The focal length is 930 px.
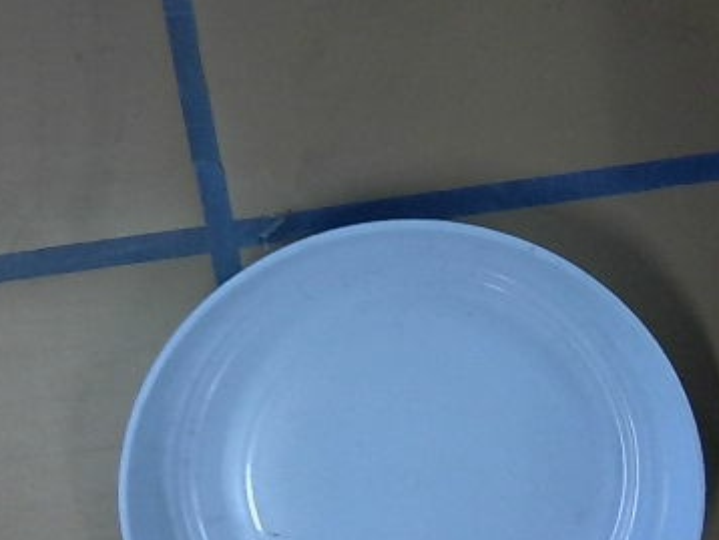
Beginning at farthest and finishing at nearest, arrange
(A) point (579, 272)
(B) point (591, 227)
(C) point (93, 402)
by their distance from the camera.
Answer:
(C) point (93, 402) > (B) point (591, 227) > (A) point (579, 272)

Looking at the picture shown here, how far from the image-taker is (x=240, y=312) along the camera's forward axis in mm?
319

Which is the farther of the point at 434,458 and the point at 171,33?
the point at 434,458

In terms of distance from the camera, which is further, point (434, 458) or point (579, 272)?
point (434, 458)

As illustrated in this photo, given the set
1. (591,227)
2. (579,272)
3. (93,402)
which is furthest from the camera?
(93,402)

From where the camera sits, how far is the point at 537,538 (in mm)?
343

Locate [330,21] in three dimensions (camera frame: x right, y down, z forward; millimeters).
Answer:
(-10, -84, 314)

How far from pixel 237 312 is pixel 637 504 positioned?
158 mm

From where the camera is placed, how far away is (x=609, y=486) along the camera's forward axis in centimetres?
33.7

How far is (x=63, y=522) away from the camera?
35.4 cm

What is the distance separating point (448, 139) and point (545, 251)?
5.2 centimetres

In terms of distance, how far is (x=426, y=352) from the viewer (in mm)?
331

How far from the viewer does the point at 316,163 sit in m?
0.323

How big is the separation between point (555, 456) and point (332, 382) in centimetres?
8.5

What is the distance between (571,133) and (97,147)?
16.3cm

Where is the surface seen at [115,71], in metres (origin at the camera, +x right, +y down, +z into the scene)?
(-0.083, -0.068, 0.320)

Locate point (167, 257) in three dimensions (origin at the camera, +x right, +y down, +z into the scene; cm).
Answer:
(-6.8, -0.4, 33.3)

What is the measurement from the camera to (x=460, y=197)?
323 mm

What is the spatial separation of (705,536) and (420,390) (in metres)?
0.120

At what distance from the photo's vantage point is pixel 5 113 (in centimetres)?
32.5

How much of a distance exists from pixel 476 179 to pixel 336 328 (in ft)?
0.235

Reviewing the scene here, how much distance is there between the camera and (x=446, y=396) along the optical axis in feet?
1.097

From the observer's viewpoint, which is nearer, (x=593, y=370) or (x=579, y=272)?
(x=579, y=272)
